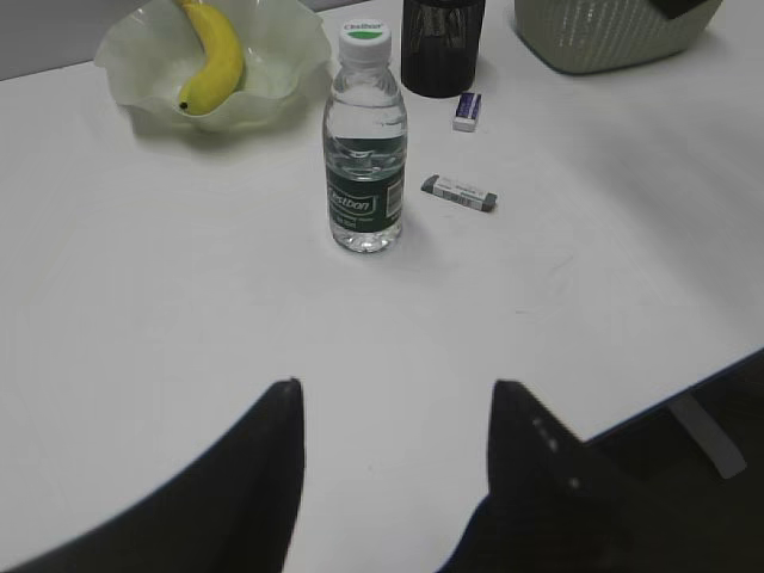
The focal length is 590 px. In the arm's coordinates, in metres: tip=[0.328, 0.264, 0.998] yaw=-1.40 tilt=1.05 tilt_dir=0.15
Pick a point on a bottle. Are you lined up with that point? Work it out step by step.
Bottle: at (364, 143)
Where the gripper would land if lowered vertically: below the picture
Gap right in the picture ≈ -0.012 m
Gap up in the picture ≈ 0.246 m
Picture right, in the arm's axes = (cos(yaw), sin(yaw)) = (cos(-1.40), sin(-1.40)) = (0.170, -0.985)
Picture up, in the arm's axes = (-sin(yaw), cos(yaw)) = (0.985, 0.170)
Move = gap right × picture right + gap up × picture up = -0.012 × (0.170, -0.985) + 0.246 × (0.985, 0.170) = (0.240, 0.054) m
Goal = tip + move = (0.328, 0.264) + (0.240, 0.054) = (0.568, 0.318) m
Distance to move = √(0.240² + 0.054²) = 0.246 m
Lined up (within 0.02 m)? 0.246 ≥ 0.02, so no
